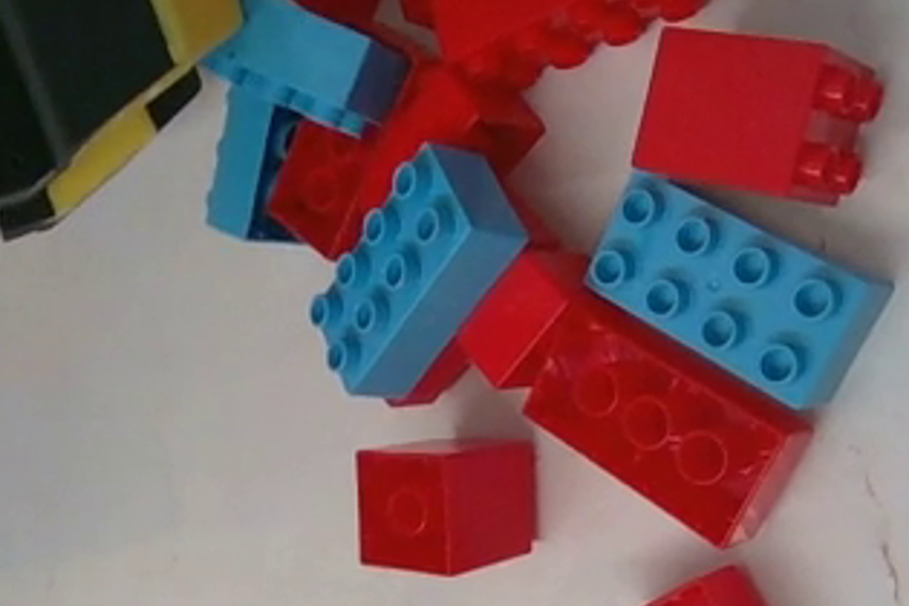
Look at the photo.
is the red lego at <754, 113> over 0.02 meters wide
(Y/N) Y
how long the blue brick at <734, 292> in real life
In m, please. 0.065 meters
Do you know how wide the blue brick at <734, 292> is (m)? 0.030 meters
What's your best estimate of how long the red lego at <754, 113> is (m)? 0.045 meters
